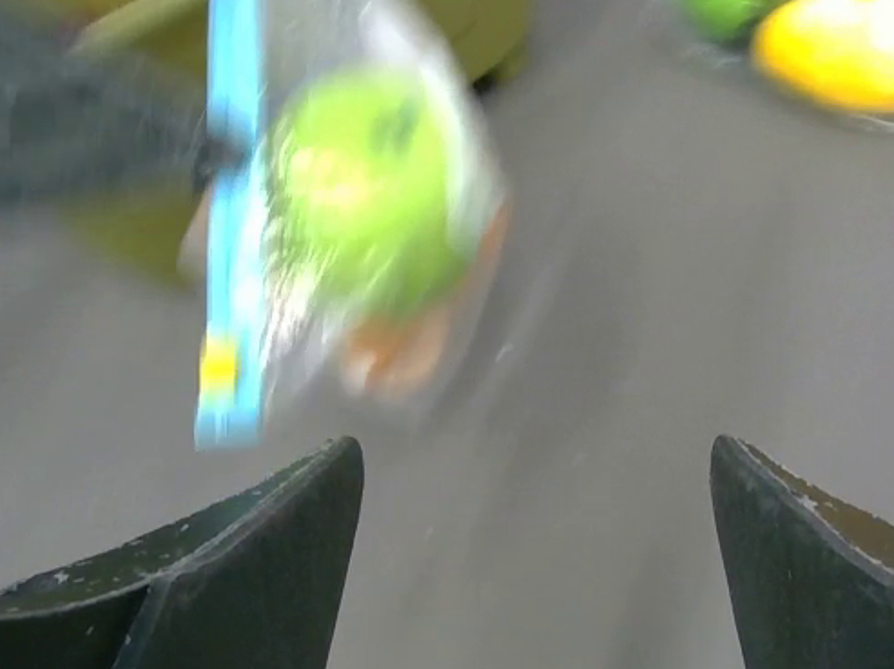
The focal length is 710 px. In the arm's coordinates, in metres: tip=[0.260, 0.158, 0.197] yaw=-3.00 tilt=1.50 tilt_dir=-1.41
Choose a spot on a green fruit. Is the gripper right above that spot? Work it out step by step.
Green fruit: at (361, 151)
Spot straight below the gripper: (614, 660)
Offset right in the picture ≈ -0.054 m
Offset up in the picture ≈ 0.105 m
Picture right, in the arm's axes = (cos(yaw), sin(yaw)) = (cos(-3.00), sin(-3.00)) = (-0.990, -0.141)
Picture up, in the arm's axes = (-sin(yaw), cos(yaw)) = (0.141, -0.990)
Move = offset right · picture right + offset up · picture up = -0.054 · (-0.990, -0.141) + 0.105 · (0.141, -0.990) = (0.068, -0.096) m
Goal = tip + move = (0.260, 0.158) + (0.068, -0.096) = (0.328, 0.062) m
Distance to move = √(0.068² + (-0.096)²) = 0.118 m
Lined up (within 0.02 m)? 0.118 ≥ 0.02, so no
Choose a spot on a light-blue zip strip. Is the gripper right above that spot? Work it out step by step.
Light-blue zip strip: at (229, 421)
Spot straight below the gripper: (614, 660)
Offset right in the picture ≈ -0.085 m
Offset up in the picture ≈ 0.025 m
Picture right, in the arm's axes = (cos(yaw), sin(yaw)) = (cos(-3.00), sin(-3.00)) = (-0.990, -0.141)
Picture up, in the arm's axes = (-sin(yaw), cos(yaw)) = (0.141, -0.990)
Move = offset right · picture right + offset up · picture up = -0.085 · (-0.990, -0.141) + 0.025 · (0.141, -0.990) = (0.088, -0.013) m
Goal = tip + move = (0.260, 0.158) + (0.088, -0.013) = (0.348, 0.145) m
Distance to move = √(0.088² + (-0.013)²) = 0.089 m
Lined up (within 0.02 m)? 0.089 ≥ 0.02, so no
